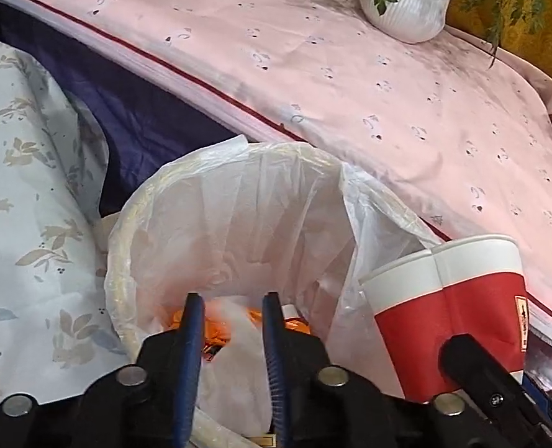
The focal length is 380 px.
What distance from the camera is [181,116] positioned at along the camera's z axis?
0.543 meters

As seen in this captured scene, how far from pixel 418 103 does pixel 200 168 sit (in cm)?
29.7

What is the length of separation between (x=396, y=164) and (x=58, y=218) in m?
0.267

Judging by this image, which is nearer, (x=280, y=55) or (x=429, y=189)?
(x=429, y=189)

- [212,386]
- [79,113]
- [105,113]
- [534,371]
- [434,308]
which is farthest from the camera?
[105,113]

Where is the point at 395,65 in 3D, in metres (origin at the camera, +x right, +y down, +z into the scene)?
(0.172, -0.217, 0.484)

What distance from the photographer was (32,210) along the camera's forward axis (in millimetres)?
213

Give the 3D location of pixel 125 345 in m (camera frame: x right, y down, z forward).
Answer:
(-0.076, 0.064, 0.178)

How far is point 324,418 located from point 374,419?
11 mm

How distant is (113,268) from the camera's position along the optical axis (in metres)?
0.198

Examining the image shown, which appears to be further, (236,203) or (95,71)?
(95,71)

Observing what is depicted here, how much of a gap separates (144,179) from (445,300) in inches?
23.96

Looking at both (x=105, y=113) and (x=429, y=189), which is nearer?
(x=429, y=189)

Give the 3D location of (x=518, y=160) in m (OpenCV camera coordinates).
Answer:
(0.342, -0.082, 0.450)

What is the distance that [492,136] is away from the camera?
46.3cm

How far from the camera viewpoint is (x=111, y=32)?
12.76 inches

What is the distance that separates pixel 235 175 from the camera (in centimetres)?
30.6

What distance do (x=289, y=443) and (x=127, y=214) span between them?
0.614ft

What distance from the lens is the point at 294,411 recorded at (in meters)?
0.076

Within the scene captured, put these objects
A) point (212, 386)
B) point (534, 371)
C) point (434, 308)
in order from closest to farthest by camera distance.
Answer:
point (434, 308), point (212, 386), point (534, 371)

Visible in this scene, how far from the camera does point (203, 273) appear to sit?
1.251 ft

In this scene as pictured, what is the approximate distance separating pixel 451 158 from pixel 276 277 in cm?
22.4

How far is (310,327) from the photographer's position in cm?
40.3
